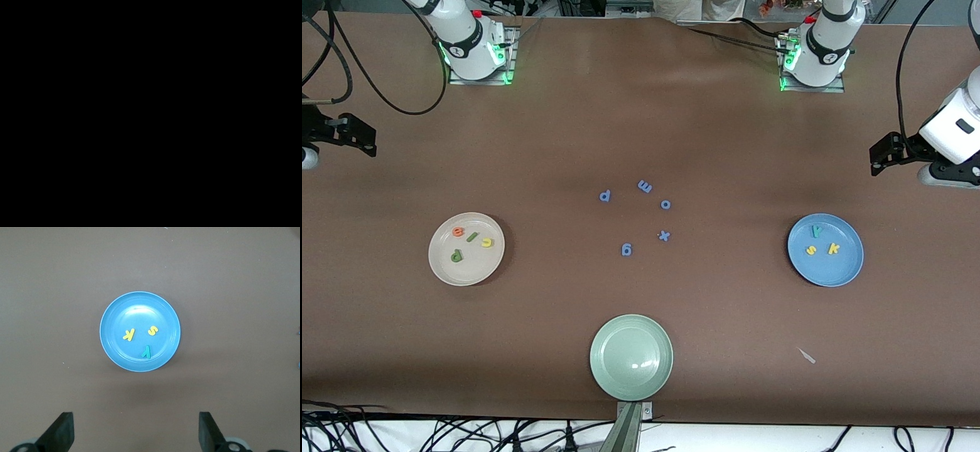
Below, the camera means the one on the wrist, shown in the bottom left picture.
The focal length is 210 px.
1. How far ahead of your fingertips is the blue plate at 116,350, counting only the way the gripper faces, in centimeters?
37.1 centimeters
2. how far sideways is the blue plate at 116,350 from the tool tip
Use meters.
Left: 0.077 meters
